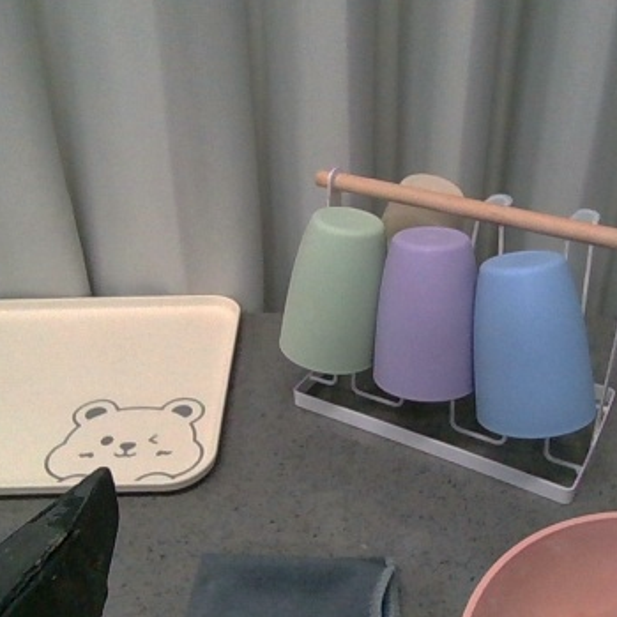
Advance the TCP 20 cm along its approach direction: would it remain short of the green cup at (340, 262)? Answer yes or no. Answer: yes
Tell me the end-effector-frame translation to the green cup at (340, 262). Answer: 0.6 cm left / 13.3 cm down / 36.6 cm forward
